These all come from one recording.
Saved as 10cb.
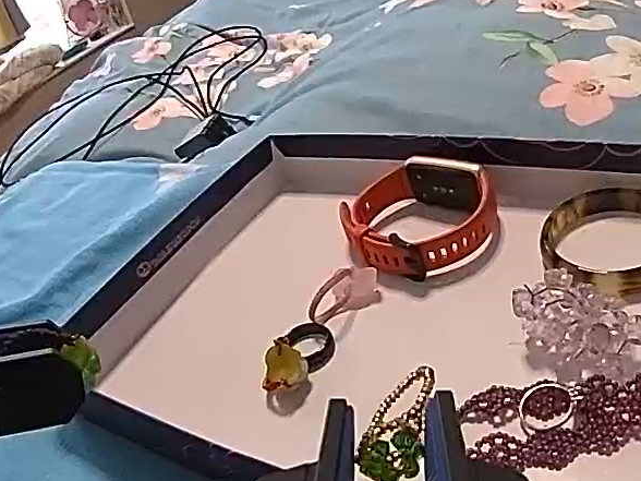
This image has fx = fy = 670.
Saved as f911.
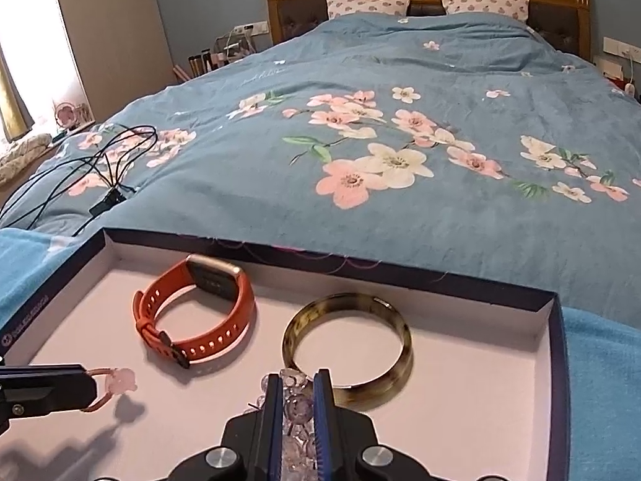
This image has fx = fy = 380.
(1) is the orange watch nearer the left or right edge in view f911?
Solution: Left
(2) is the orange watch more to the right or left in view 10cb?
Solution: Right
